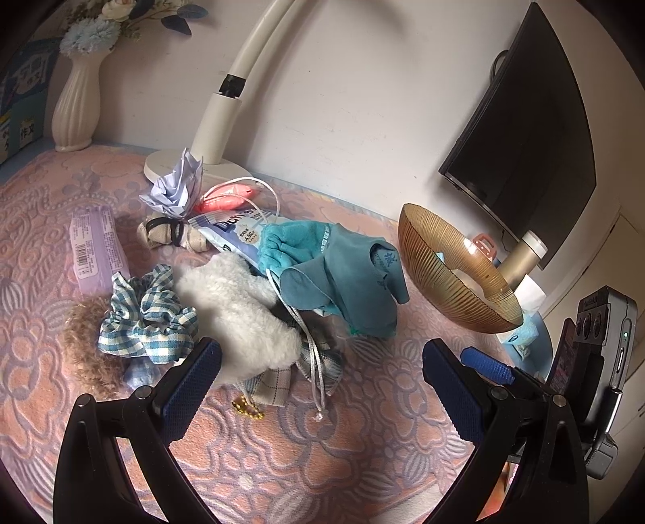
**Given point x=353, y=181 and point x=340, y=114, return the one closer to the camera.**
That's point x=340, y=114.

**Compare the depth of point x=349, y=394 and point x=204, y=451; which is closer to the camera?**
Point x=204, y=451 is in front.

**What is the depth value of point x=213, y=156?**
0.296 meters, roughly.

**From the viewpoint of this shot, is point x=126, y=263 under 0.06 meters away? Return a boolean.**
False

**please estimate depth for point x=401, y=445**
0.141 meters.

